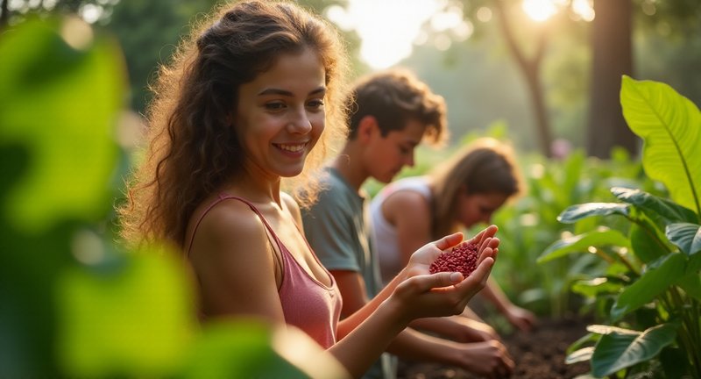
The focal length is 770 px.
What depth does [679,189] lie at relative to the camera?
253 cm

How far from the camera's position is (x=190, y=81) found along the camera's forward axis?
6.59 ft

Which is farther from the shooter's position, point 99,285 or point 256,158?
point 256,158

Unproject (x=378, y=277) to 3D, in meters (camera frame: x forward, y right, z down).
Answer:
(3.46, 0.13, 0.40)

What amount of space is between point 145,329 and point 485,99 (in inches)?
2904

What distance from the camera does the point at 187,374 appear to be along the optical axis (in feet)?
1.49

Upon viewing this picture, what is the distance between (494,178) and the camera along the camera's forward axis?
4324mm

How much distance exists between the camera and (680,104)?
241 cm

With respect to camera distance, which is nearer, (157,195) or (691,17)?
(157,195)

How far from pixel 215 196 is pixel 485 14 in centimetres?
2192

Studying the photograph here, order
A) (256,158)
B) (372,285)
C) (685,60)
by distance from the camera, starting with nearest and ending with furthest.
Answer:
(256,158) < (372,285) < (685,60)

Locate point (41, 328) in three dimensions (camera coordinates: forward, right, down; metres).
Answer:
(0.43, -0.17, 0.08)

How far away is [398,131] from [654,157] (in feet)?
3.89

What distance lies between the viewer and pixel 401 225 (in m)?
4.02

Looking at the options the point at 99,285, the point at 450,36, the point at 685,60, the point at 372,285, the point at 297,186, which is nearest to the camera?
the point at 99,285

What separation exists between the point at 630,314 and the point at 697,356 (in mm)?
845

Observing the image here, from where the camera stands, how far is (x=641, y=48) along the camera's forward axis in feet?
137

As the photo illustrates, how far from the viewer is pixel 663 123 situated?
8.02 feet

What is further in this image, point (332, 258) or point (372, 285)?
point (372, 285)

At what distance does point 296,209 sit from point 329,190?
2.22 feet

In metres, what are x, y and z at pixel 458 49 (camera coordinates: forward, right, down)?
(27.25, 3.83, -4.94)

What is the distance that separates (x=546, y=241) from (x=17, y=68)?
21.3 ft

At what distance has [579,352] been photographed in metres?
2.55
